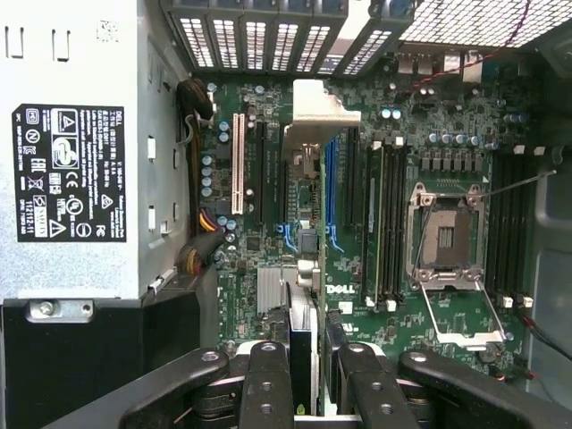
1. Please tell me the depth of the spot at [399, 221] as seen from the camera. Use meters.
0.328 m
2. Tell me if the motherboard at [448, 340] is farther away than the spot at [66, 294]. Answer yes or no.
yes
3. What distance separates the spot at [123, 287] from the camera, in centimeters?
17.1 cm
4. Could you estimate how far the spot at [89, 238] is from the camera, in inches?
6.6 in
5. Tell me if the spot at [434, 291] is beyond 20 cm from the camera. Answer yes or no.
yes
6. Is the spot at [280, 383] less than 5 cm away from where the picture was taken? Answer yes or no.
no
